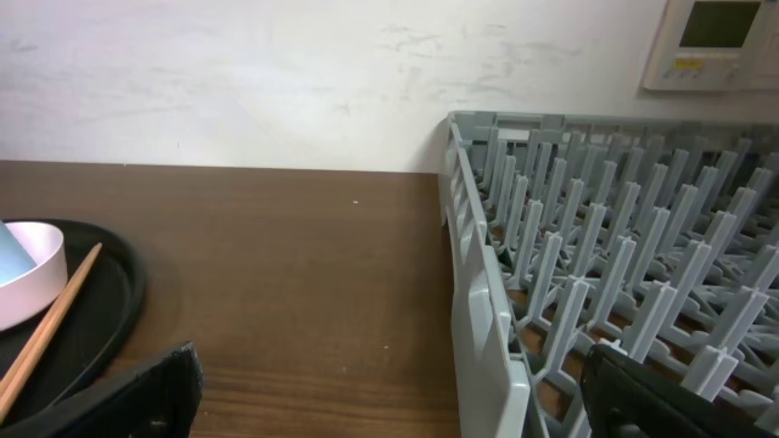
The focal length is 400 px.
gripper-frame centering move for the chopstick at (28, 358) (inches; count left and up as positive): (+10, -5)
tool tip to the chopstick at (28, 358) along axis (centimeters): 14
